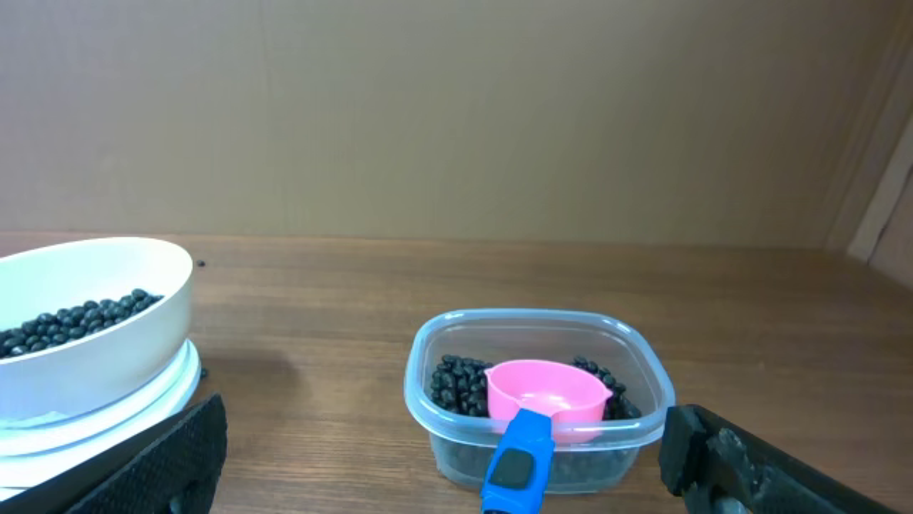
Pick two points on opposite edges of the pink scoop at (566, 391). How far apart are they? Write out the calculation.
Physical size: about 7.5 cm
Opposite edges: (488, 389), (610, 393)
Apparent size = sqrt((610 - 488)^2 + (393 - 389)^2) = 122 px
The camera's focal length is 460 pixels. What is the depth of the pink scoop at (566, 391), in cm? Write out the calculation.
Depth = focal length * physical size / apparent size = 460 * 7.5 / 122 = 28.3 cm
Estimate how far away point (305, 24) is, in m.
0.530
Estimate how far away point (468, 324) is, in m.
0.341
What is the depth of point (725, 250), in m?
0.628
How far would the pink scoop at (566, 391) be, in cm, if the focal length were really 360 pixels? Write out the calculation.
Depth = focal length * physical size / apparent size = 360 * 7.5 / 122 = 22.1 cm
